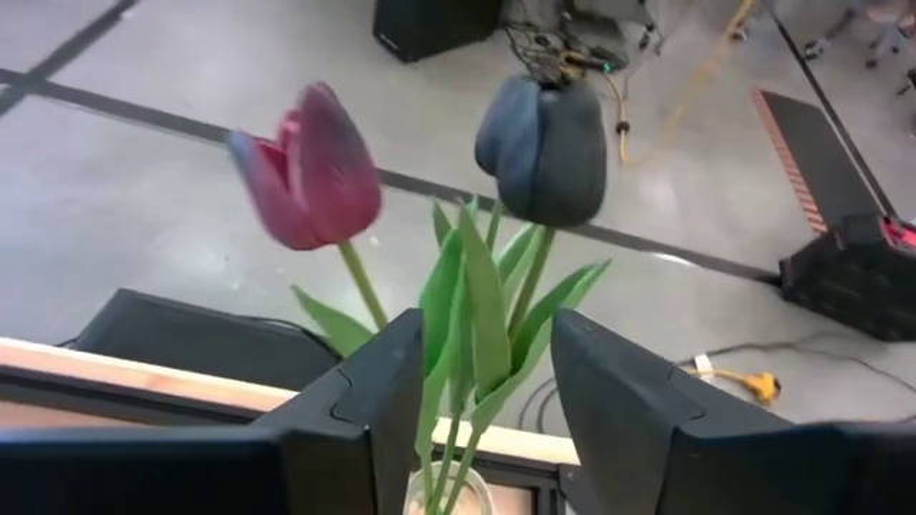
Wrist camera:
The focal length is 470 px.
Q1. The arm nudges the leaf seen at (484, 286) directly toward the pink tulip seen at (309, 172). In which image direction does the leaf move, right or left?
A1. left

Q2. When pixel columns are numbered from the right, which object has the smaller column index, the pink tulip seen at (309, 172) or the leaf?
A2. the leaf

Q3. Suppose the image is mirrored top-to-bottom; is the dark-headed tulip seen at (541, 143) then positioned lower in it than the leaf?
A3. yes

